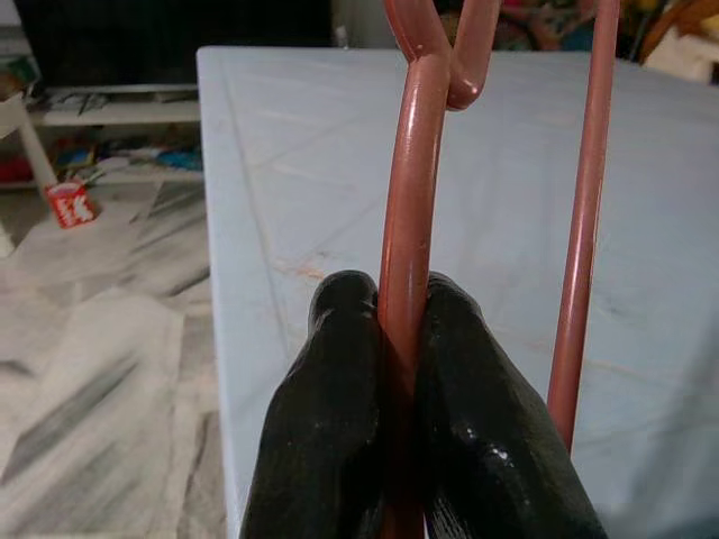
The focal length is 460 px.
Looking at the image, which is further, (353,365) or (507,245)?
(507,245)

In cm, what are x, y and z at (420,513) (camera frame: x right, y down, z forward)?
(0.9, 3.7, 7.0)

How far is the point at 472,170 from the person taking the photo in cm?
38.8

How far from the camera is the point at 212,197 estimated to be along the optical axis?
0.324 metres

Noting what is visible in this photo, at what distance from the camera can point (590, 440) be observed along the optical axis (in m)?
0.183

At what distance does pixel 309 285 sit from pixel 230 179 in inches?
5.80

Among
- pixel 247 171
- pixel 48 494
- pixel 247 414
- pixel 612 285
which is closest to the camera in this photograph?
pixel 247 414

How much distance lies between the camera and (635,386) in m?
0.207

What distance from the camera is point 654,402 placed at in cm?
20.1

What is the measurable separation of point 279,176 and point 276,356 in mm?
190

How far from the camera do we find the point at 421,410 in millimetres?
65

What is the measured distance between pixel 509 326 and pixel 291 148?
257 millimetres

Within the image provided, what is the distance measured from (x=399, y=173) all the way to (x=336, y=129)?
1.268 feet

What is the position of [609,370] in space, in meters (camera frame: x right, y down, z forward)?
(0.116, 0.047, 0.215)

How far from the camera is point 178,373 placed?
1078 millimetres

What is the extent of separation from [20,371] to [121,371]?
25.8 centimetres

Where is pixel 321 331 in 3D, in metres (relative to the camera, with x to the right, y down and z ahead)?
(-0.006, 0.010, 0.071)

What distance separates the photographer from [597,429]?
0.615 feet

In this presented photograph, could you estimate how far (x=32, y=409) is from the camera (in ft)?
3.394

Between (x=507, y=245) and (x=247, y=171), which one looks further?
(x=247, y=171)

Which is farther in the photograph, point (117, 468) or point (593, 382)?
point (117, 468)

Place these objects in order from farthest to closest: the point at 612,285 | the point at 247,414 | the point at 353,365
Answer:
1. the point at 612,285
2. the point at 247,414
3. the point at 353,365
